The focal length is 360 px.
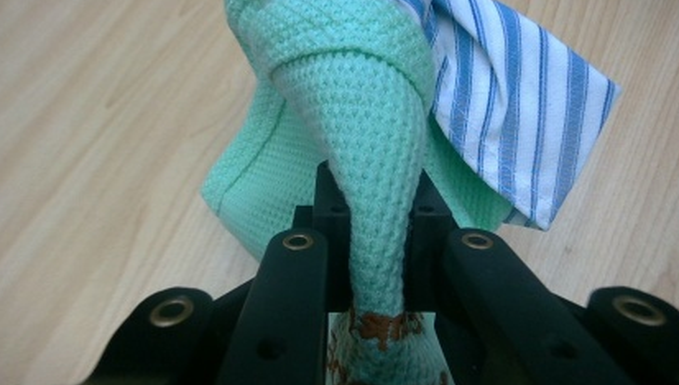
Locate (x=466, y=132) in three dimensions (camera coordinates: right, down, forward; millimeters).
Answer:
(45, -21, 126)

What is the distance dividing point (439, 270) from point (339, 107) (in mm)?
45

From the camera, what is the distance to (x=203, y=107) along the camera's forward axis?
210 millimetres

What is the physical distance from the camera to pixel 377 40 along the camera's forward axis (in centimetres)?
8.9

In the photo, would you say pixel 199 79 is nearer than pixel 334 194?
No

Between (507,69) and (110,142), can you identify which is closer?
(507,69)

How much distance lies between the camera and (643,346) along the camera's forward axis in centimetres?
5.1

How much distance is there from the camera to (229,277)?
0.173 metres

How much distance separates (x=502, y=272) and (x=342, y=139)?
46 mm

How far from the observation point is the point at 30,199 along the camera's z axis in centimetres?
20.4

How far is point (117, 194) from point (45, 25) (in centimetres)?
15.0

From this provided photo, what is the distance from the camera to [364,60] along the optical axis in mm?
88

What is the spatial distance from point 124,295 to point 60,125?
11.9 cm

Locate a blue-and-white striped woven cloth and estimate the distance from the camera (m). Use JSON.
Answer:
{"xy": [520, 101], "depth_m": 0.113}

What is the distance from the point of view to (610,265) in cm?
15.2

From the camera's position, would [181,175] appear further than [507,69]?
Yes

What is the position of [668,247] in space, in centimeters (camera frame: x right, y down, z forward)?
(14.2, 2.4, 15.1)

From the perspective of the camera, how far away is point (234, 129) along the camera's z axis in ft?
0.663
